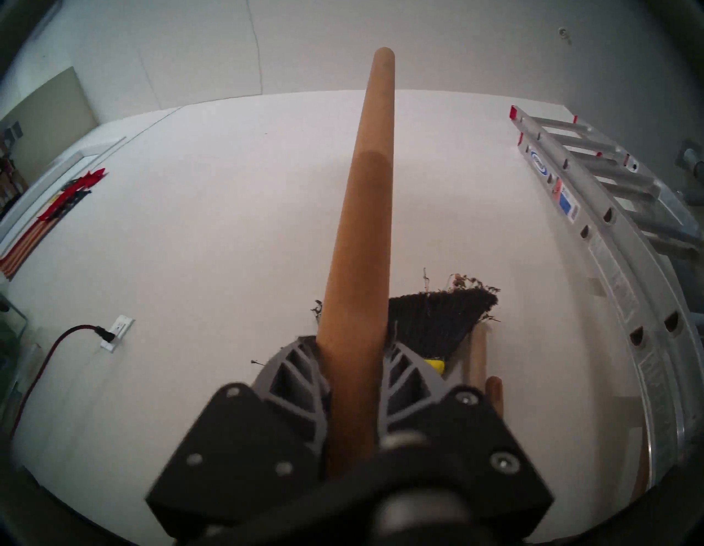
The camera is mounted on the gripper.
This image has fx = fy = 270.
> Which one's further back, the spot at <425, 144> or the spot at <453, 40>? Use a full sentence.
Out of the spot at <425, 144> and the spot at <453, 40>, the one further from the camera is the spot at <453, 40>.
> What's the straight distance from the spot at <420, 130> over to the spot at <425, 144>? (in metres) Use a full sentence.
As the crow flies, the spot at <420, 130> to the spot at <425, 144> is 0.164 metres.
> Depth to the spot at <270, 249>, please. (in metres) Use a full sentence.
The distance between the camera and the spot at <270, 249> comes out to 0.818 metres.
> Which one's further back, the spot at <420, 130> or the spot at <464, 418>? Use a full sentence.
Depth comparison of the spot at <420, 130> and the spot at <464, 418>: the farther is the spot at <420, 130>.
